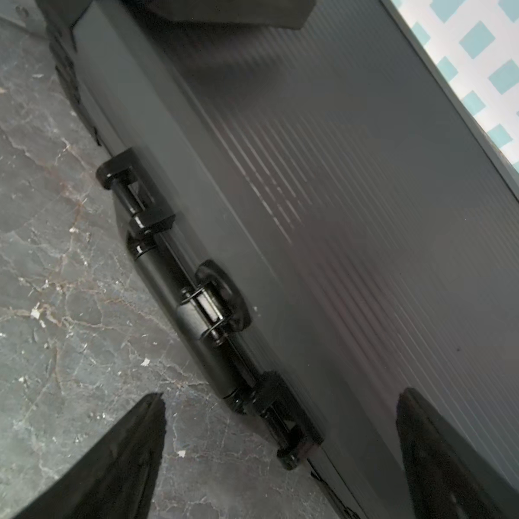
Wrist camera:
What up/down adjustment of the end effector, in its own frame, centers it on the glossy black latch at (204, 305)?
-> 0.012 m up.
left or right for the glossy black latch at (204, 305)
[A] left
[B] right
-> [A]
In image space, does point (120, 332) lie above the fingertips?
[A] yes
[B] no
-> [A]
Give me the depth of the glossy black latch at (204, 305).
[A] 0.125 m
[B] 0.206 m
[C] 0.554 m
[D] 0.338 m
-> [A]
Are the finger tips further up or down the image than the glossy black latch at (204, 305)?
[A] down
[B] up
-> [A]
